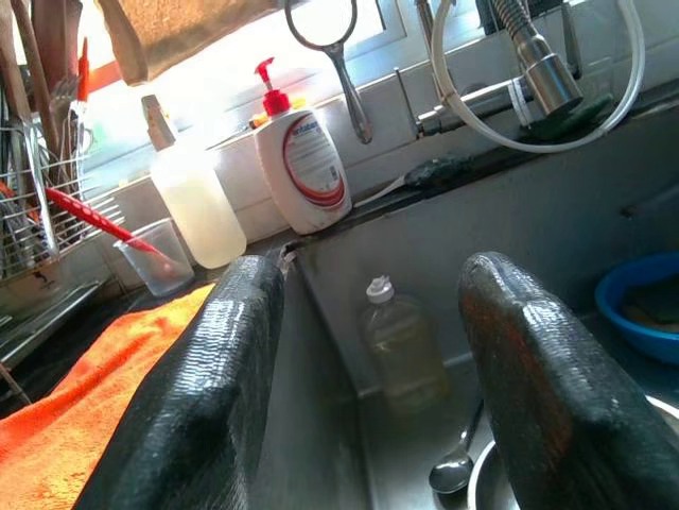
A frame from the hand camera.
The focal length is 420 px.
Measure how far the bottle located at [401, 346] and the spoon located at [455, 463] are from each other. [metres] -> I'd say 0.127 metres.
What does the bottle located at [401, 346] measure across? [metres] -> Around 0.074 metres, I'd say.
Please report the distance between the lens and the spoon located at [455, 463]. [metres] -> Estimated at 0.400 metres.
